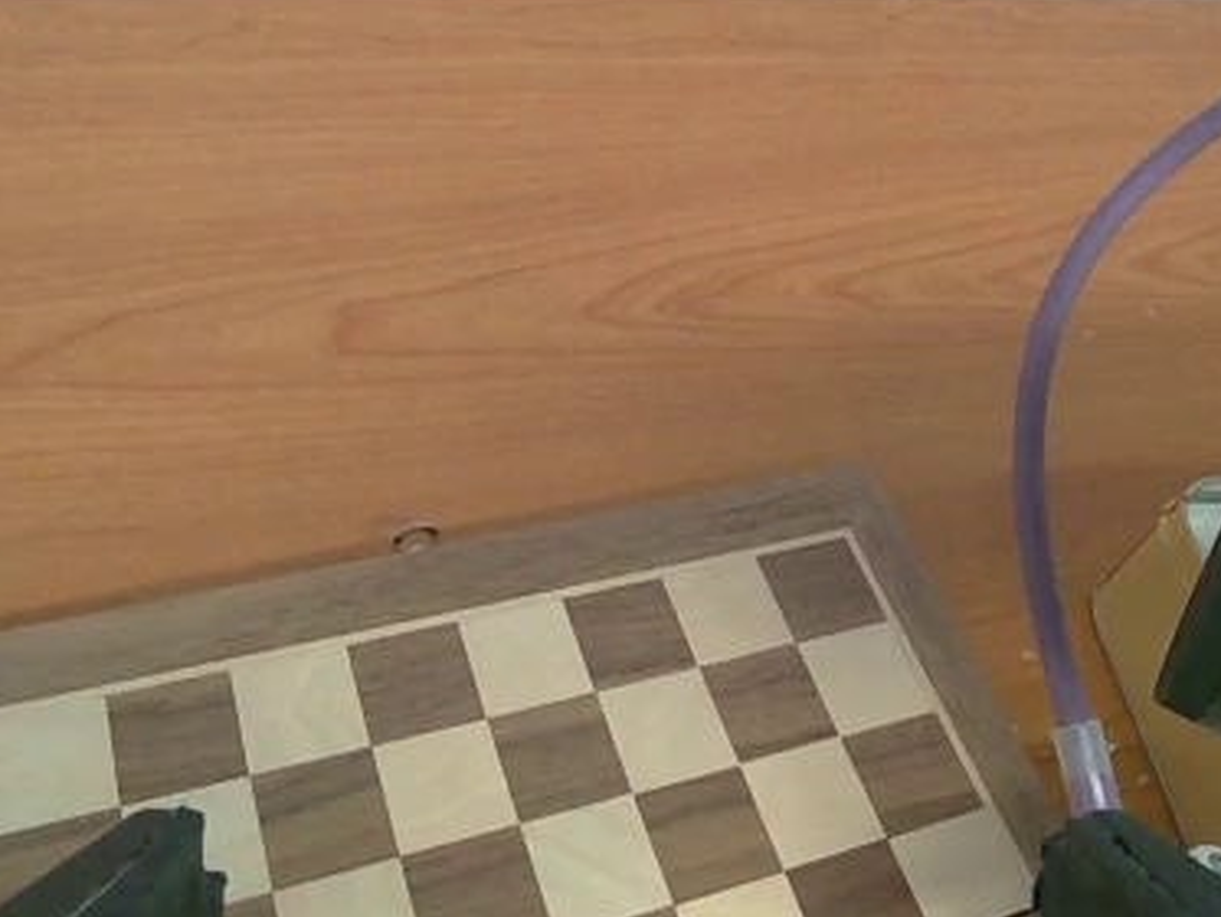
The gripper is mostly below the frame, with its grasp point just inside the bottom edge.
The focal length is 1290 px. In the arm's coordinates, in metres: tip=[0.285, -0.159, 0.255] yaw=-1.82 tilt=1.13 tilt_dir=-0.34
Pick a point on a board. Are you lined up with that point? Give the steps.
Board: pixel (620, 826)
Where the gripper would land if lowered straight down: below the image
Gap right in the image ≈ 0.040 m
Gap up in the image ≈ 0.096 m
Image right, in the arm's axes = (cos(yaw), sin(yaw)) = (cos(-1.82), sin(-1.82)) = (-0.247, -0.969)
Image up, in the arm's axes = (-sin(yaw), cos(yaw)) = (0.969, -0.247)
Move = gap right × image right + gap up × image up = 0.040 × (-0.247, -0.969) + 0.096 × (0.969, -0.247) = (0.083, -0.062) m
New position = tip + move = (0.285, -0.159) + (0.083, -0.062) = (0.368, -0.221) m
Distance to move = √(0.083² + (-0.062)²) = 0.104 m
Lined up (within 0.02 m)? 0.104 ≥ 0.02, so no
